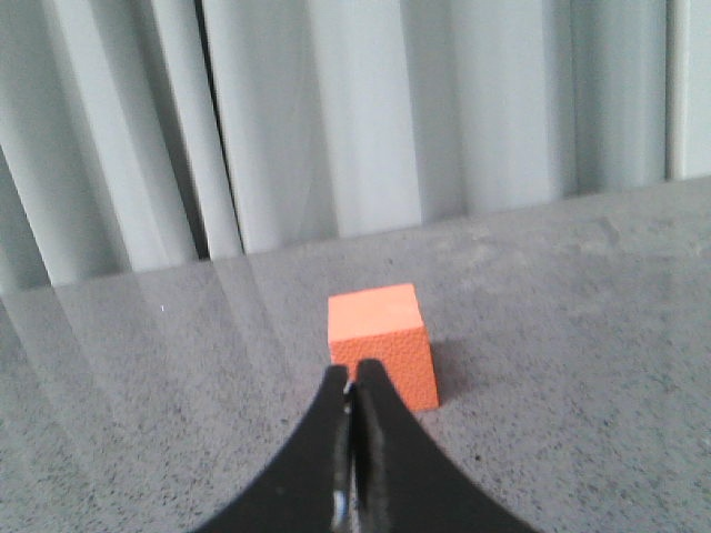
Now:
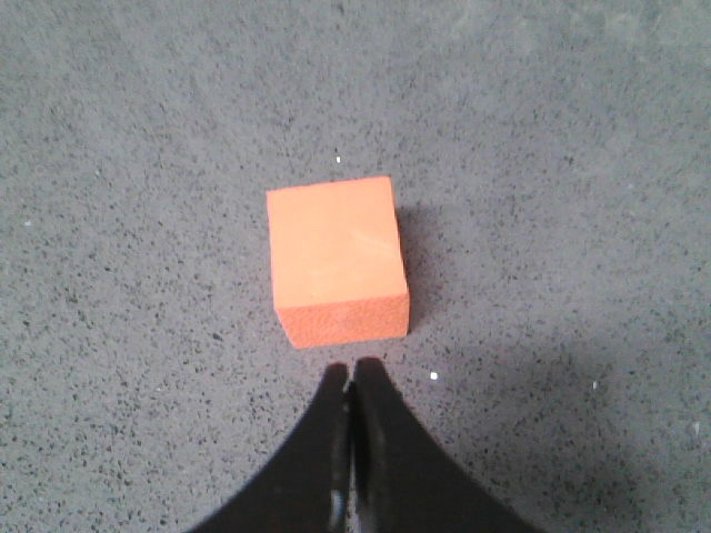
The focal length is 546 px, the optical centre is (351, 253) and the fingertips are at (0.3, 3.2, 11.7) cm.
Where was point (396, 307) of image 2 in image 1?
[419, 346]
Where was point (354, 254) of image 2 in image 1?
[387, 314]
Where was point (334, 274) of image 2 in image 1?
[372, 323]
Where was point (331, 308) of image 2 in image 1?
[369, 344]
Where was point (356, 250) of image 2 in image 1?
[388, 312]
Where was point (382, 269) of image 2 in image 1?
[406, 317]
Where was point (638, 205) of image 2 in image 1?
[623, 324]
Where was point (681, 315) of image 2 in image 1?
[675, 376]
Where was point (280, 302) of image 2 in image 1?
[332, 338]
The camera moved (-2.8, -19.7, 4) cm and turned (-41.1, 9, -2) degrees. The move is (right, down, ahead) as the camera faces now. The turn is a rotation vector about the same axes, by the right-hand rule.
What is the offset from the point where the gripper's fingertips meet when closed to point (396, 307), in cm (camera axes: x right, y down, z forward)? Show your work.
Match in image 1: (419, 346)
Lens distortion: small
Without the rotation = (419, 346) rotated by (41.1, -9, 2) degrees = (337, -80)
Shift in y = -80 - 307 = -387 px
Pixels from centre = -80 - 253 = -333 px
Depth = (focal length × move down - pixels from centre × move ahead) / shift = (546 × (-19.7) - (-333) × 4) / (-387) = (-10756.2 - (-1332)) / (-387) = -9424.2 / (-387) = 24.4 cm
Right of the camera = (x - centre x) × depth / focal length = (396 - 351) × 24.4 / 546 = 2.0 cm
Down from the camera = (y - centre y) × depth / focal length = (307 - 253) × 24.4 / 546 = 2.4 cm
Offset = (right, down, depth) - fingertips = (2.0, 2.4, 24.4) - (0.3, 3.2, 11.7) = (1.7, -0.8, 12.7) cm
Between the fingers? no
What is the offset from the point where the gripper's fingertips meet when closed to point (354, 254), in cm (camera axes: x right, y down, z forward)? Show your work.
Match in image 1: (387, 314)
Lens distortion: small
Without the rotation = (387, 314) rotated by (41.1, -9, 2) degrees = (301, -127)
Shift in y = -127 - 254 = -381 px
Pixels from centre = -127 - 253 = -380 px
Depth = (focal length × move down - pixels from centre × move ahead) / shift = (546 × (-19.7) - (-380) × 4) / (-381) = (-10756.2 - (-1520)) / (-381) = -9236.2 / (-381) = 24.2 cm
Right of the camera = (x - centre x) × depth / focal length = (354 - 351) × 24.2 / 546 = 0.1 cm
Down from the camera = (y - centre y) × depth / focal length = (254 - 253) × 24.2 / 546 = 0.0 cm
Offset = (right, down, depth) - fingertips = (0.1, 0.0, 24.2) - (0.3, 3.2, 11.7) = (-0.2, -3.2, 12.5) cm
Between the fingers? no
